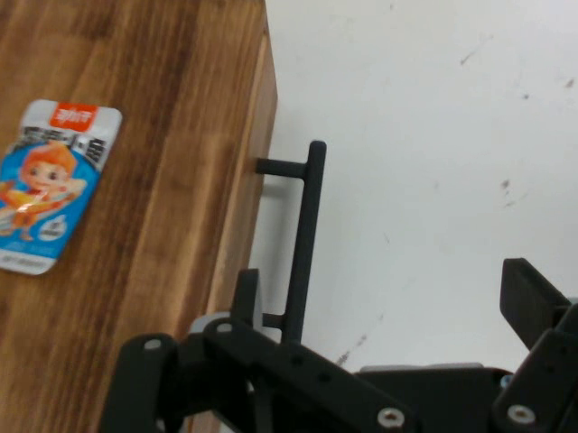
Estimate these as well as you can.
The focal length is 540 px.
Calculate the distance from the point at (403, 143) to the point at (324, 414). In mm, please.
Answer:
432 millimetres
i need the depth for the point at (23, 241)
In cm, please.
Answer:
33.9 centimetres
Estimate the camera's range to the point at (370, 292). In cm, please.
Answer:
45.2 centimetres
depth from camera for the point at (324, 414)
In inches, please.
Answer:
3.9 inches
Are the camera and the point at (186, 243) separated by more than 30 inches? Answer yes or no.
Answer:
No
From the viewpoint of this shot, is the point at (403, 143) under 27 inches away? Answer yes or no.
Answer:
Yes
